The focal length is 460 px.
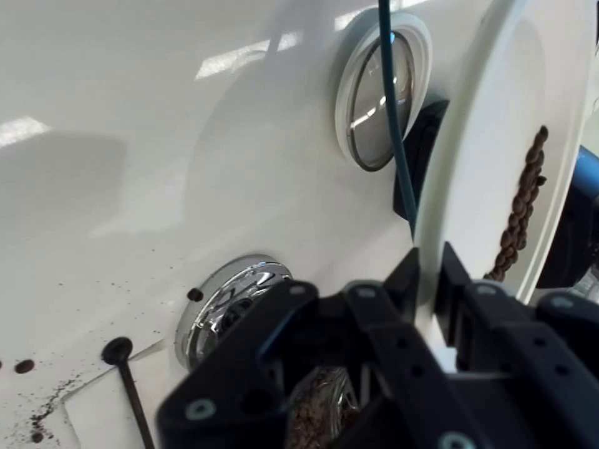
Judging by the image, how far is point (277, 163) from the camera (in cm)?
39.1

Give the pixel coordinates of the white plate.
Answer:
[478,199]

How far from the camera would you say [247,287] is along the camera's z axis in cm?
41.4

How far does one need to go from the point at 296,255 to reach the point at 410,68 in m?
0.225

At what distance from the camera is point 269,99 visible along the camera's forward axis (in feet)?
1.161

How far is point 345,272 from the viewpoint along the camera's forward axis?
56.8cm

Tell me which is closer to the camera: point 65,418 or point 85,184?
point 85,184

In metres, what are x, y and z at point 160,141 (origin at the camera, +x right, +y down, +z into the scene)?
(-0.089, -0.053, 0.305)

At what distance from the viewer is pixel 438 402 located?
74 mm

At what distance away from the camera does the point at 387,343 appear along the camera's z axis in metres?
0.096

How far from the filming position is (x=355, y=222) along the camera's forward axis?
21.00 inches

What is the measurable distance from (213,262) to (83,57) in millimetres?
185

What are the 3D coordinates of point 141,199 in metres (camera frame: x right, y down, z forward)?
(-0.104, -0.016, 0.313)

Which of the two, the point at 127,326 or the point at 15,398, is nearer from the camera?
the point at 15,398

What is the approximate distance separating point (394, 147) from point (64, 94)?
22.4cm

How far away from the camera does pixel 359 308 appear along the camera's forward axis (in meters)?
0.116

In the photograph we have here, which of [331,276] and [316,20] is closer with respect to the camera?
[316,20]

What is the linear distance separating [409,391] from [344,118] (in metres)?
0.344
